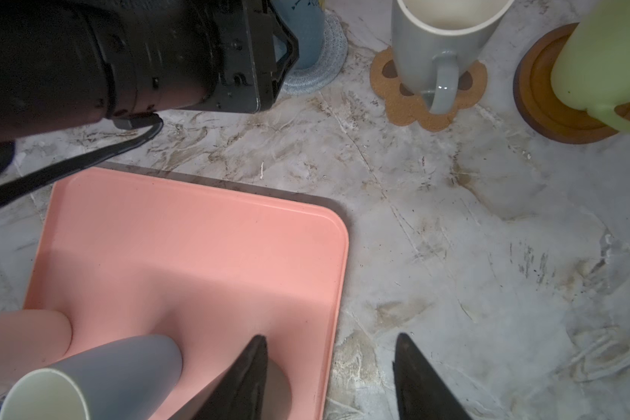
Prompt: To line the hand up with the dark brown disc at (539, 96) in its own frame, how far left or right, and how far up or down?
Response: 203 millimeters to the right; 63 millimeters up

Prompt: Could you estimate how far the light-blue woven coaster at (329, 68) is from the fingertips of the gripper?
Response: 272 millimeters

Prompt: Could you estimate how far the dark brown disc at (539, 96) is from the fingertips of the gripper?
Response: 290 millimeters

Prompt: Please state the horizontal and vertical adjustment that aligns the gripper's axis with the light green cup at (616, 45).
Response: 195 millimeters to the right; 99 millimeters up

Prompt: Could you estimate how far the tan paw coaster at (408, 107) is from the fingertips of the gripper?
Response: 239 millimeters

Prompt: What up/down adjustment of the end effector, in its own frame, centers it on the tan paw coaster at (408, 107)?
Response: 51 millimeters up

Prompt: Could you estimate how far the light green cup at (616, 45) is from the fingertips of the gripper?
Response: 256 millimeters

